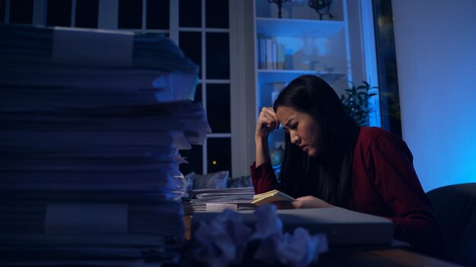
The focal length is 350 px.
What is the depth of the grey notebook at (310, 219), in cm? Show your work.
Opposite edges: (191, 225), (394, 225)
True span ≈ 23.5 cm
Span in pixels = 394 − 191 = 203 px
Distance = focal length × true span / span in pixels = 350 × 23.5 / 203 = 40.5 cm
